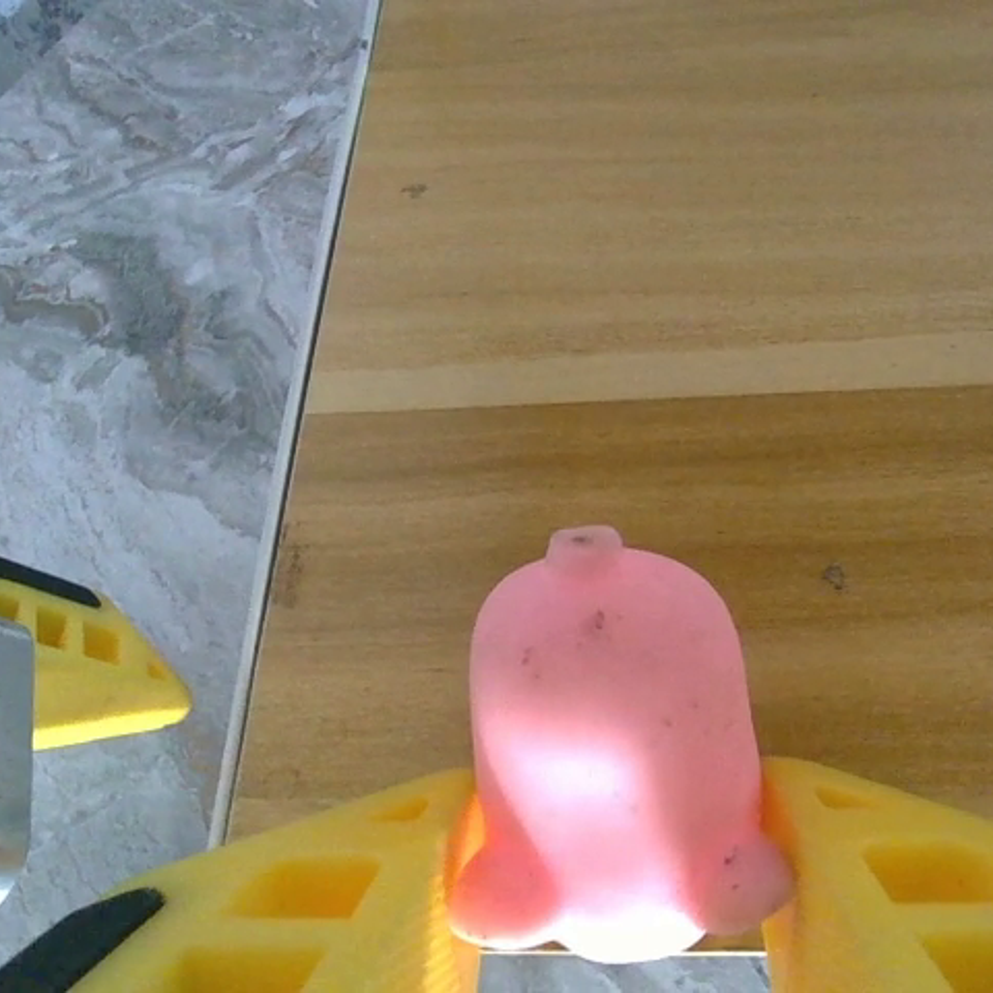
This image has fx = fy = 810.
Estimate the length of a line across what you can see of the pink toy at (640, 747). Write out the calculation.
True size ≈ 3.1 cm
Endpoints: (474, 733), (759, 758)
Apparent size = √((759 - 474)² + (758 - 733)²) = 286 px
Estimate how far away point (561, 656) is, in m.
0.085
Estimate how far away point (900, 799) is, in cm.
7.9
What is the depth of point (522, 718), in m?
0.083
